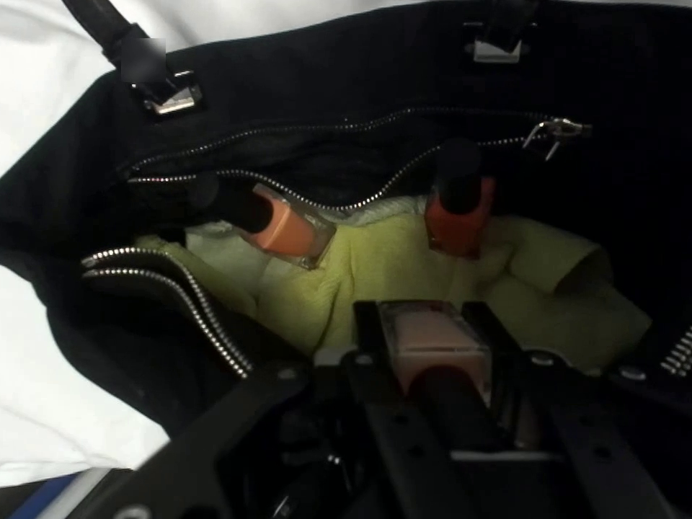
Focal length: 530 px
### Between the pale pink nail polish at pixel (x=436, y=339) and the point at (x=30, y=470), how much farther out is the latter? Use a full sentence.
The extra depth of the point at (x=30, y=470) over the pale pink nail polish at pixel (x=436, y=339) is 29.7 cm.

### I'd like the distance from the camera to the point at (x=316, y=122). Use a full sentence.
The distance from the camera to the point at (x=316, y=122) is 23.1 cm.

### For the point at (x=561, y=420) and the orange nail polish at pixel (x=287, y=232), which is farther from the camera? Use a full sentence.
Out of the point at (x=561, y=420) and the orange nail polish at pixel (x=287, y=232), the one further from the camera is the orange nail polish at pixel (x=287, y=232).

